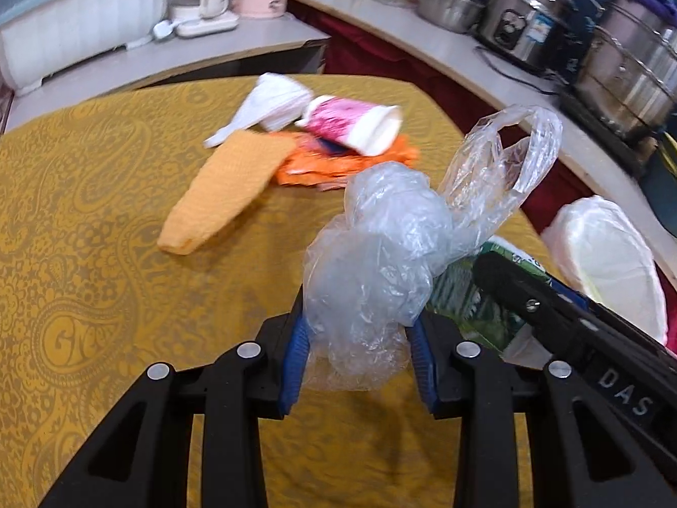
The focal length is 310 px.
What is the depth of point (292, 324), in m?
0.091
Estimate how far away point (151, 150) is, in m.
0.264
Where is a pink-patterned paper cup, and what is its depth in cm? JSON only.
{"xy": [369, 128], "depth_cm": 28.2}
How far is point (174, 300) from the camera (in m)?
0.185
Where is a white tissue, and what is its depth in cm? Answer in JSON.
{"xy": [278, 101], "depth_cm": 29.5}
